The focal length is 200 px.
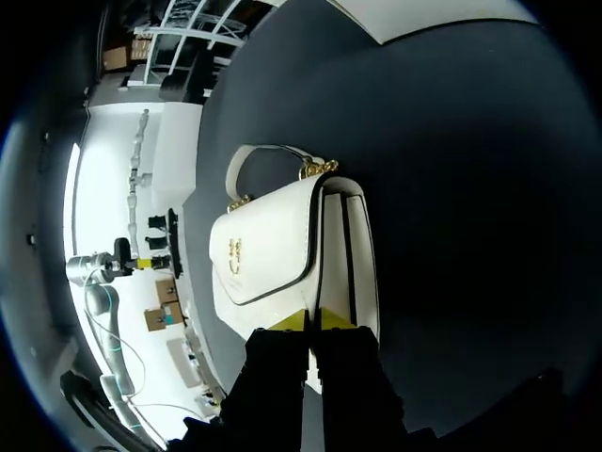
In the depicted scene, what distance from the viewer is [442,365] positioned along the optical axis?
9.4cm

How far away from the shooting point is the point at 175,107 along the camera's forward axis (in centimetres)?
43.2

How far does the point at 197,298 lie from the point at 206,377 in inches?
101.72

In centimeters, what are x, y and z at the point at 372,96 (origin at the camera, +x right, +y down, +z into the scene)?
(4.6, -10.4, 12.0)

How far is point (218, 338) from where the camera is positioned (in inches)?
19.52

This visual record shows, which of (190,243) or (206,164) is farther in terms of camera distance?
(190,243)

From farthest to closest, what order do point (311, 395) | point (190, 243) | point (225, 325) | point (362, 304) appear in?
point (190, 243)
point (225, 325)
point (311, 395)
point (362, 304)

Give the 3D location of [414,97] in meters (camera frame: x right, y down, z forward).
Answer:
(0.069, -0.091, 0.097)

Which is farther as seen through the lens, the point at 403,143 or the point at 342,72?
the point at 342,72

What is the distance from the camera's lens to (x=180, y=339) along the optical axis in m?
2.263

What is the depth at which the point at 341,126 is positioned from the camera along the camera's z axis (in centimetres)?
14.3

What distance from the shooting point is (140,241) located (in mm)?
1789

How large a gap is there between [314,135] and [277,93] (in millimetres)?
106

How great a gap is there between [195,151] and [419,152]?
2.053ft

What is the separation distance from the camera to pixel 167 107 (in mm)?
414

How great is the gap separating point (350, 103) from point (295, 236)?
4.59 inches

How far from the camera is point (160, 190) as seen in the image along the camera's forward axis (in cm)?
45.2

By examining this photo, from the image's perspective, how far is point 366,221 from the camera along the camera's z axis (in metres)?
0.128

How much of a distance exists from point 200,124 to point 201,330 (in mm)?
842

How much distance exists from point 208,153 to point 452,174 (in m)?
0.496

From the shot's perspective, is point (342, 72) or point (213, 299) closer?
point (342, 72)

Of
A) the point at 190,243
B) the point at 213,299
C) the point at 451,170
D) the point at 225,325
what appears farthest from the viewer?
the point at 190,243

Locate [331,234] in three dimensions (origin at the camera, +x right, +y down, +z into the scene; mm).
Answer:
(13, 1, 125)
